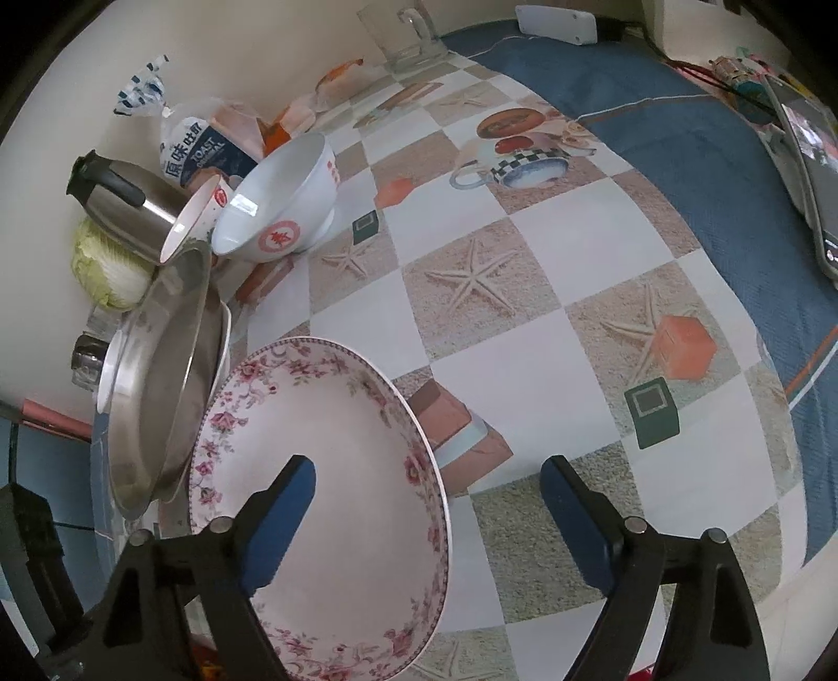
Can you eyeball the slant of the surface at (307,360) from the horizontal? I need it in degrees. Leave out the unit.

54

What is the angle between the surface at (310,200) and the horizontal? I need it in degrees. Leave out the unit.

72

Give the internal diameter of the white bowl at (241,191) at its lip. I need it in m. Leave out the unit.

0.11

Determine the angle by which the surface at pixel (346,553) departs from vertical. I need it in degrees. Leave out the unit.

89

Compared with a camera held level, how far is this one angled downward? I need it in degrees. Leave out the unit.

57

